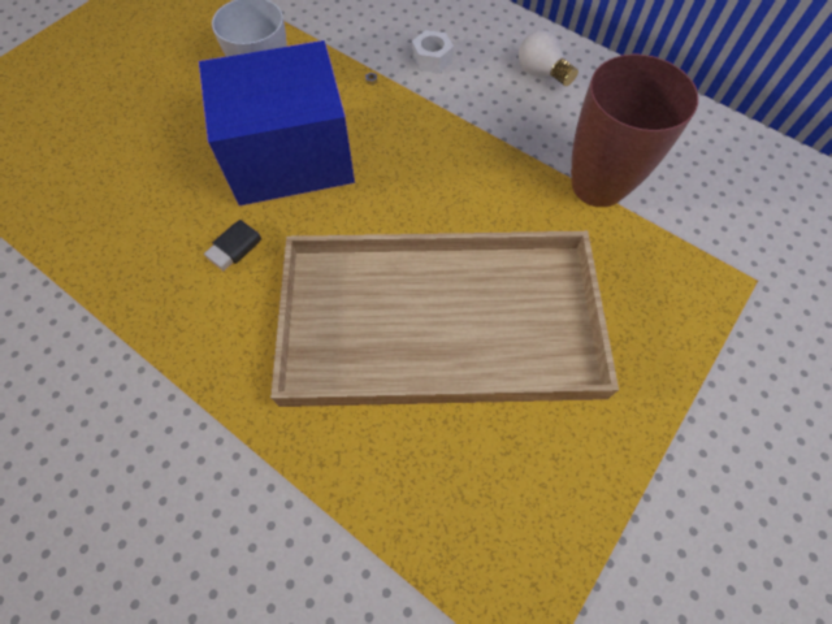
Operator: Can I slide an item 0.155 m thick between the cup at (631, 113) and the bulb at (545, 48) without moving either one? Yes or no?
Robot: No
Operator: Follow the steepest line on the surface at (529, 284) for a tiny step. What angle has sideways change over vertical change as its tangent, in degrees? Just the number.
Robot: 90
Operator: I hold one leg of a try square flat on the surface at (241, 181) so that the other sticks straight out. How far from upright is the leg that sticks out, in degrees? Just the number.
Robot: 90
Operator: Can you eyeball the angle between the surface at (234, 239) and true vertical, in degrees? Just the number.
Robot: 90
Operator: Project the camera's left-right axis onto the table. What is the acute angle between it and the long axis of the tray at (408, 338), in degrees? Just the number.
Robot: 1
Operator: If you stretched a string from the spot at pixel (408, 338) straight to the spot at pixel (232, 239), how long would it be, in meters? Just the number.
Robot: 0.148
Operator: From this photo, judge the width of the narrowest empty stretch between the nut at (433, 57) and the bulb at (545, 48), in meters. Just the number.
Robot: 0.057
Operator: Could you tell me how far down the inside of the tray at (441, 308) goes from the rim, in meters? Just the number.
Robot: 0.017
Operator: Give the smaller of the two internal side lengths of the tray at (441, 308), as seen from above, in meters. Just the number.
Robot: 0.109
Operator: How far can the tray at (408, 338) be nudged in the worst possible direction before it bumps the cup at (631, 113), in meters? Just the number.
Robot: 0.033
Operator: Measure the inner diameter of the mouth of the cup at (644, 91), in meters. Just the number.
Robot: 0.065
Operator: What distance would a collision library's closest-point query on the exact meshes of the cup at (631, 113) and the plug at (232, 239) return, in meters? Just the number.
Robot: 0.235
